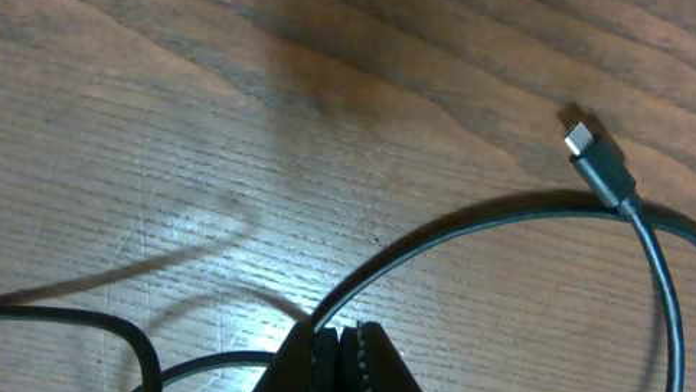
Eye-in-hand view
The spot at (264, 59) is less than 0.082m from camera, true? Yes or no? No
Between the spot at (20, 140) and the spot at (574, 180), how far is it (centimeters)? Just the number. 17.3
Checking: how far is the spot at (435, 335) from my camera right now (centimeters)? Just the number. 16.6
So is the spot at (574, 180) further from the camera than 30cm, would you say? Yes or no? No
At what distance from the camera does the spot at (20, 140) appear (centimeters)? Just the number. 13.8
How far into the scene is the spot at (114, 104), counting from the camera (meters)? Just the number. 0.137
